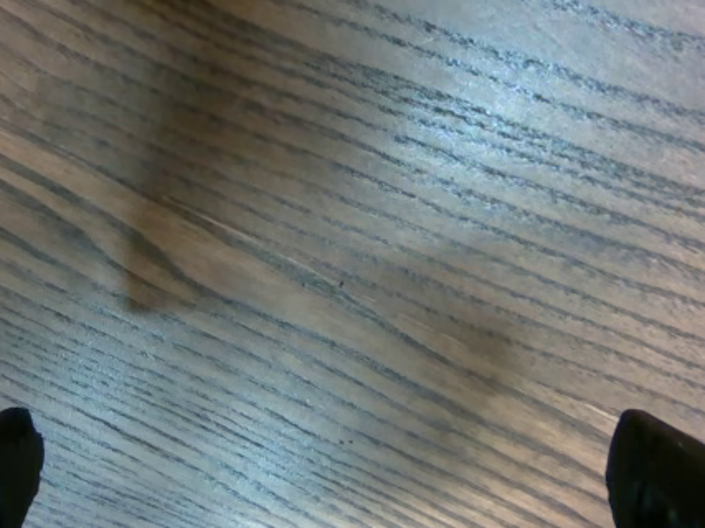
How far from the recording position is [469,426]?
13.4 centimetres

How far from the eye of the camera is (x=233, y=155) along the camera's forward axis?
109 mm

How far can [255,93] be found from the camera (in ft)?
0.347

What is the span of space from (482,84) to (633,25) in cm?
3.1

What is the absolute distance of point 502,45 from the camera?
10.7 cm

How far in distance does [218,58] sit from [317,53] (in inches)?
0.77

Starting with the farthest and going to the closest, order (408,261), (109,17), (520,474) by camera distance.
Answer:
(520,474)
(408,261)
(109,17)

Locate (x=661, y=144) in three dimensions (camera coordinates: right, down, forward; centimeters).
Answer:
(6.4, -2.5, 11.6)

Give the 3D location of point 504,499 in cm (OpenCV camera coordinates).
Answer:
(3.9, 6.0, 14.2)

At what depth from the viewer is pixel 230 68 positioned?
104mm

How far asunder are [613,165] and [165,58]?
3.73 inches

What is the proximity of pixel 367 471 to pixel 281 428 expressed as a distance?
0.025 metres

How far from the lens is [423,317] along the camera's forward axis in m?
0.124

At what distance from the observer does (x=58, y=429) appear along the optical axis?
0.126 metres

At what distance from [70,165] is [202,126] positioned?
0.029 meters

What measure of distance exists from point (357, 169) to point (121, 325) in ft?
0.209

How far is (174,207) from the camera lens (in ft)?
0.365

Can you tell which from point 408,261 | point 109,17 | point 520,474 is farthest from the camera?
point 520,474

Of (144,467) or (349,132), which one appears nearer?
(349,132)

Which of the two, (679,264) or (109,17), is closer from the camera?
(109,17)

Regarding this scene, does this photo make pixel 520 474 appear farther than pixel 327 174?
Yes

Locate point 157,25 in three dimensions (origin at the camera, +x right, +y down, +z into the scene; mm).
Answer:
(-38, -46, 100)

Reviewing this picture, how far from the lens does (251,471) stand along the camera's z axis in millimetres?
134
